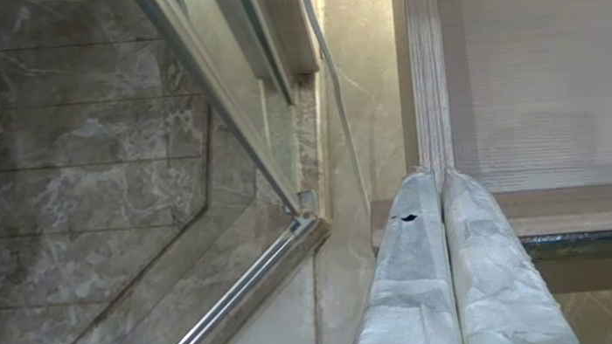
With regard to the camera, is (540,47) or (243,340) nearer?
(540,47)

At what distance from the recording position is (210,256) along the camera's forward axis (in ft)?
1.905

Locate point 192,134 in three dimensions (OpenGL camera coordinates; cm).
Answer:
(-12.5, 4.0, -64.8)

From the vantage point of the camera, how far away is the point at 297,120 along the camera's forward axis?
0.620m

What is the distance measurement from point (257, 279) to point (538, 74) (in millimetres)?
329

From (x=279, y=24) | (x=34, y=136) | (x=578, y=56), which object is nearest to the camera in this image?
(x=578, y=56)

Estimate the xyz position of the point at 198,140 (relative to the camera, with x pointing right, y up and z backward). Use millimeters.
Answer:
(-118, 34, -644)

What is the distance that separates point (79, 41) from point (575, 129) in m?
0.564

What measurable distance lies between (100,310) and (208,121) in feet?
0.746

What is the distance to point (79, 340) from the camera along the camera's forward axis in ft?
1.888

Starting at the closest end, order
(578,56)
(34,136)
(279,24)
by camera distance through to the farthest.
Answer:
(578,56) < (279,24) < (34,136)

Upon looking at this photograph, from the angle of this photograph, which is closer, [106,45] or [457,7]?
[457,7]

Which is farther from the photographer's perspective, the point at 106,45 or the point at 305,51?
the point at 106,45

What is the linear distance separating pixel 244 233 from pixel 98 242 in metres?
0.152

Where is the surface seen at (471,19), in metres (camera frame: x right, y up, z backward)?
(0.118, 0.111, -0.405)

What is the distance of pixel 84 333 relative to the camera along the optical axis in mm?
577

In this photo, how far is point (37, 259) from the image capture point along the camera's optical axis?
2.001ft

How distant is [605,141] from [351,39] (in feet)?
1.244

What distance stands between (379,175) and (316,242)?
0.341 feet

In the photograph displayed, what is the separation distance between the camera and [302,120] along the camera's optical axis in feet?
2.036

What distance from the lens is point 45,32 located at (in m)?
0.708

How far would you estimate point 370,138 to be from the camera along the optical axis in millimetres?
643

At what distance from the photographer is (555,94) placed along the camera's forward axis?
1.245 feet
